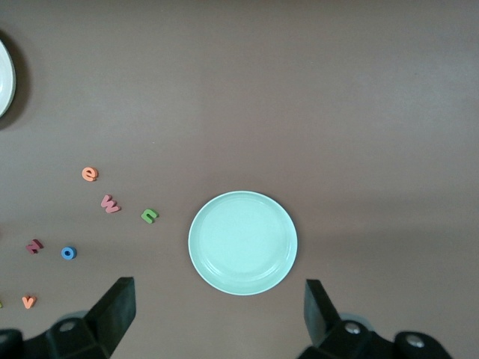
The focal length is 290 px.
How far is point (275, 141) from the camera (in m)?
0.525
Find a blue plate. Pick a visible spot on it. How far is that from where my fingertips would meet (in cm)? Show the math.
Where the fingertips would meet: at (222, 286), depth ≈ 16.4 cm
Blue plate: at (243, 238), depth ≈ 54.4 cm
Forward = object depth − fingertip depth = 54.4 − 16.4 = 38.0 cm
Right of the fingertips ≈ 1.5 cm
Down from the fingertips ≈ 5.0 cm
Total distance = √(forward² + right² + down²) = √(38.0² + 1.5² + 5.0²) = 38.4 cm
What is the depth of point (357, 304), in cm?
55.6
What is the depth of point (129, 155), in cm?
54.0
